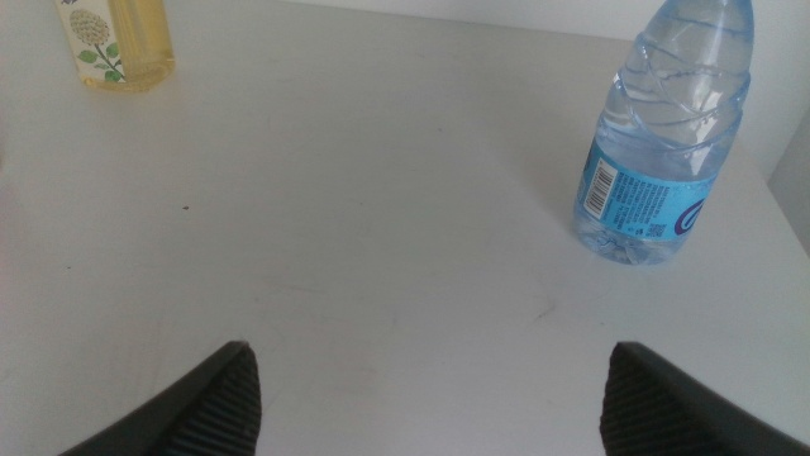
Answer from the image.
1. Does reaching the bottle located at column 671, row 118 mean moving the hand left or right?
Confirmed: right.
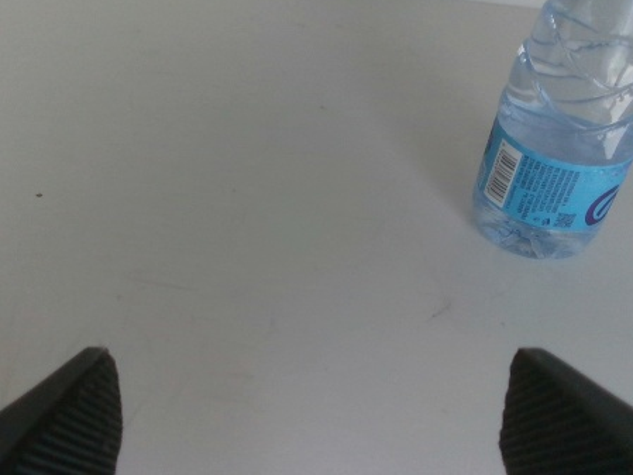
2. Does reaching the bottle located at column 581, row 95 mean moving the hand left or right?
Confirmed: right.
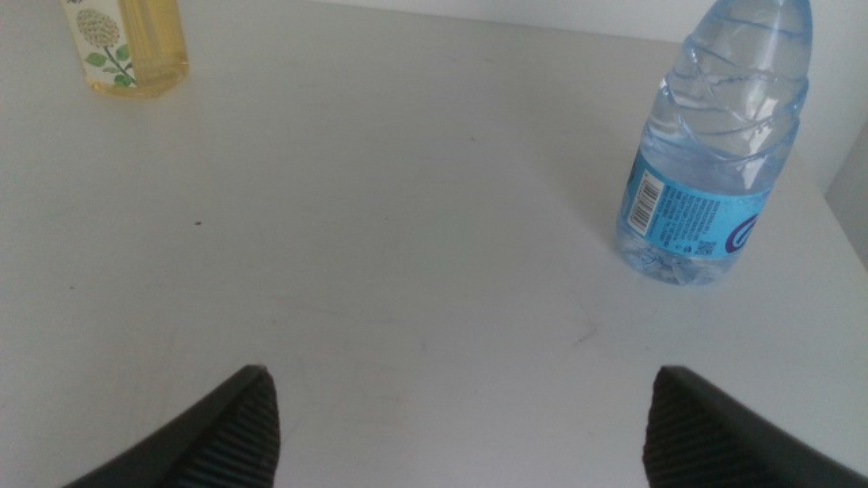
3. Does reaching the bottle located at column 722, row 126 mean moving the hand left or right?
Confirmed: right.
